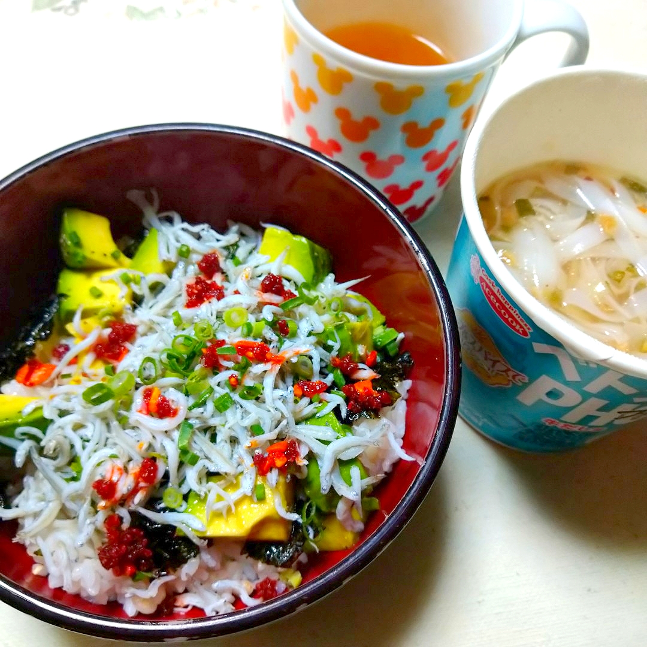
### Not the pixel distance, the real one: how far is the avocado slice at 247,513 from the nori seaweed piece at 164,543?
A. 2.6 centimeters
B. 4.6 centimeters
A

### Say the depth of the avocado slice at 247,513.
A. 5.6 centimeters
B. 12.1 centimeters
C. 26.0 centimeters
C

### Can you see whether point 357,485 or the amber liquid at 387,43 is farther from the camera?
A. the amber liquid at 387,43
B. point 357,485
A

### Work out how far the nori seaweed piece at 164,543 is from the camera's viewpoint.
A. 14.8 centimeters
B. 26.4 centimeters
B

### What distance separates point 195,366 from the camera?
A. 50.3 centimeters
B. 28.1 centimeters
B

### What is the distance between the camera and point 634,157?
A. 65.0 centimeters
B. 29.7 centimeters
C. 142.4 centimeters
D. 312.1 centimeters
B

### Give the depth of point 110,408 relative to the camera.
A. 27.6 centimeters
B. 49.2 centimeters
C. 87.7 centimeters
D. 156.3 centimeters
A

